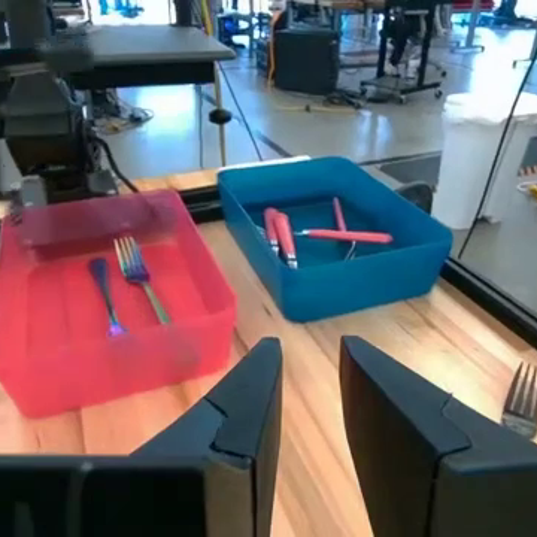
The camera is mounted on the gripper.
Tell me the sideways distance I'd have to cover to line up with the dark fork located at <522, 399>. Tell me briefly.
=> Probably 19.1 cm right.
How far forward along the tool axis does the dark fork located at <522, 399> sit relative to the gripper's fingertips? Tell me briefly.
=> Roughly 22.7 cm ahead of the tips.
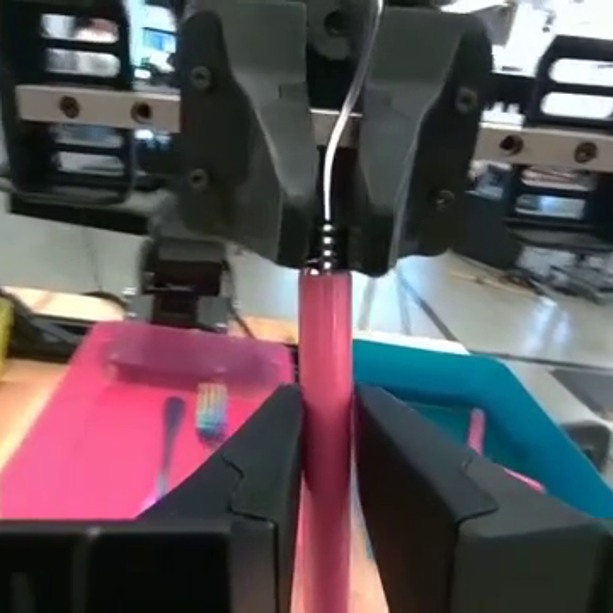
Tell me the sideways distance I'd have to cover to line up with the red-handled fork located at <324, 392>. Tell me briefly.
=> Probably 0.3 cm left.
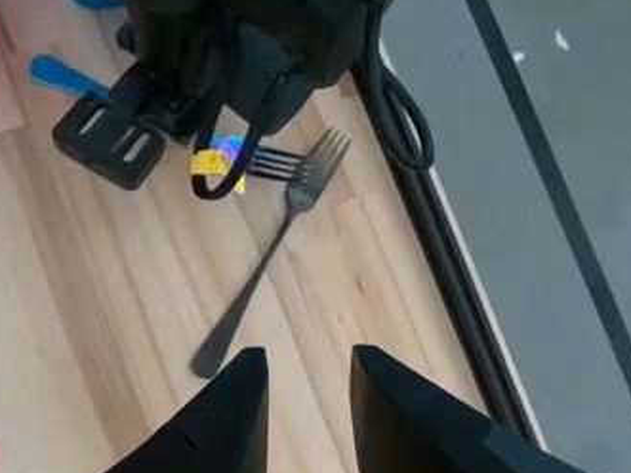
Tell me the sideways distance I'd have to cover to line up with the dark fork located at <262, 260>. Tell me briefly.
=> Probably 0.7 cm left.
